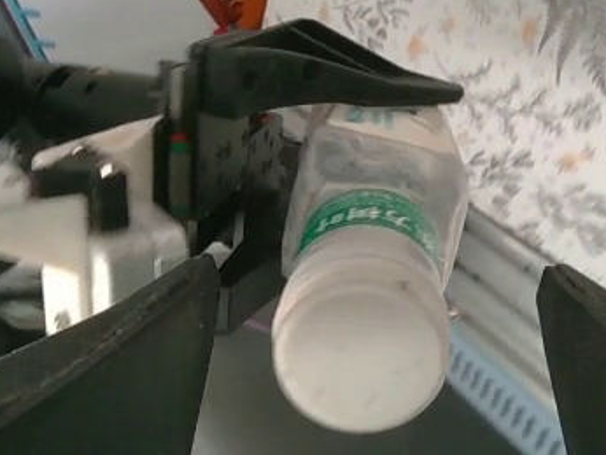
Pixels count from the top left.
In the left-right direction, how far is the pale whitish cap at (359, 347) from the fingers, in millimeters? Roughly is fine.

left: 4

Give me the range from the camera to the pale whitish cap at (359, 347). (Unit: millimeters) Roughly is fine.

151

